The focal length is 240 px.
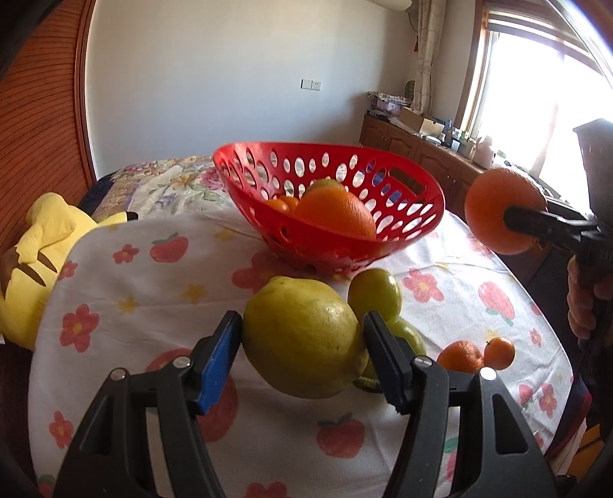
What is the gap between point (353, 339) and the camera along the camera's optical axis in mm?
101

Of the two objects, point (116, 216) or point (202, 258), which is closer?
point (202, 258)

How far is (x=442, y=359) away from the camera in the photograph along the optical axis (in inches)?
6.08

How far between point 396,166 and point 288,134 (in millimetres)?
1889

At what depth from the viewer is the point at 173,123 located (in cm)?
148.5

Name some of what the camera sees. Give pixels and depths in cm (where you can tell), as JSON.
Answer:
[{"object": "yellow plush toy", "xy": [38, 245]}, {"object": "large yellow-green lemon", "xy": [303, 337], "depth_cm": 9.4}, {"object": "small mandarin", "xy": [282, 205]}, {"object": "wooden sideboard", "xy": [414, 149], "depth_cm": 150.6}, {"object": "red perforated basket", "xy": [402, 180], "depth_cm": 30.1}, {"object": "flowered white cloth", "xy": [153, 291], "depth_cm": 19.4}]

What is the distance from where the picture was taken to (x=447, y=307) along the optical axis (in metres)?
0.23

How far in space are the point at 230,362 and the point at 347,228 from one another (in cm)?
14.6

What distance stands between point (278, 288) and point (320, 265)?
0.11 meters

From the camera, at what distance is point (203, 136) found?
1665 millimetres

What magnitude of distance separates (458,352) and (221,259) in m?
0.24

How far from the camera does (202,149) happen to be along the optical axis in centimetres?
174.1

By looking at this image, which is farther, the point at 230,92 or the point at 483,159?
the point at 230,92

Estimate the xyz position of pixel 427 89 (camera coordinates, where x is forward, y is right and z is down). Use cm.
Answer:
(146.3, 106.9, -143.6)

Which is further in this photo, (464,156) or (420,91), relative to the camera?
(420,91)

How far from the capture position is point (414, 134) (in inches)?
56.74

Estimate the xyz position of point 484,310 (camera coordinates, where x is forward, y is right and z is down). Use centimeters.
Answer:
(23.5, 23.5, 7.4)

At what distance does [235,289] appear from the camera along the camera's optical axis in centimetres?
21.5
